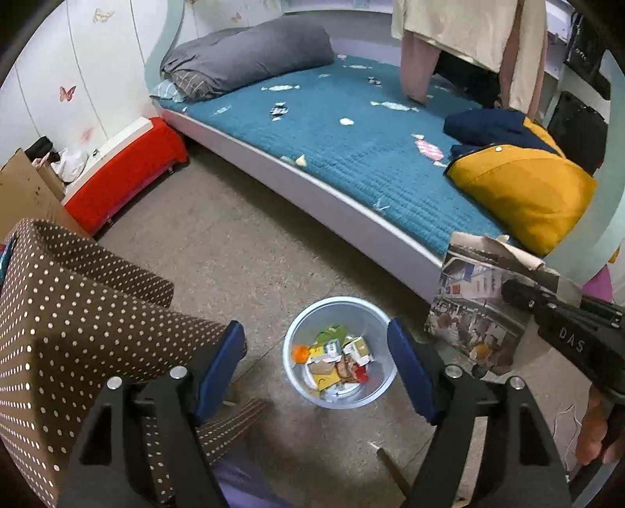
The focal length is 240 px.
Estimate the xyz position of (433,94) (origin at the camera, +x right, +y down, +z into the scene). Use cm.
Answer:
(53.7, -75.6, 80.5)

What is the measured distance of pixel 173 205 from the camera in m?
1.090

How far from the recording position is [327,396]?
609 millimetres

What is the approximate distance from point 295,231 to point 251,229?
0.188 m

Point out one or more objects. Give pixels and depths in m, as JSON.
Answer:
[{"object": "bed", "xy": [352, 156], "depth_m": 0.527}, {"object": "orange cap", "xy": [300, 353], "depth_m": 0.569}, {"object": "bin", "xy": [375, 313], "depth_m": 0.511}]

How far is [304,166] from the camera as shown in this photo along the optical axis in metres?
0.532

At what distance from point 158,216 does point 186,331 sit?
1.105 m

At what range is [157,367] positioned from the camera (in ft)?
0.606

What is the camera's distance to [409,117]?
650 mm

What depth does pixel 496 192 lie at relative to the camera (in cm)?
34.9

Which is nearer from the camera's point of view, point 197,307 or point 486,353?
point 486,353

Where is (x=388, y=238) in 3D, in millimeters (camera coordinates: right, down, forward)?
(148, -46, 469)

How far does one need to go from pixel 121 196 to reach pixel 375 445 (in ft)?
5.386

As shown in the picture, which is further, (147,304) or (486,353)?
(147,304)

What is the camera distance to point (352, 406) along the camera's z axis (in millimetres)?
409

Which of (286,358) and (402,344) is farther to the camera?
(286,358)

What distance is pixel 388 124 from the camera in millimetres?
618

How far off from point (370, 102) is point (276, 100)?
1.153ft
